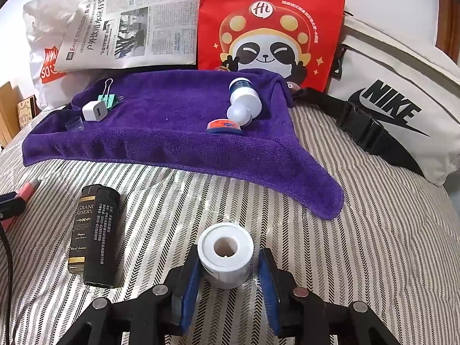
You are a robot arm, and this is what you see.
Comparing the black strap and the white spool at (225, 247), the more distant object is the black strap.
A grasp on the white spool at (225, 247) requires a jaw opening of about 26 millimetres.
The distance between the lens and the towel at (165, 112) is 240 millimetres.
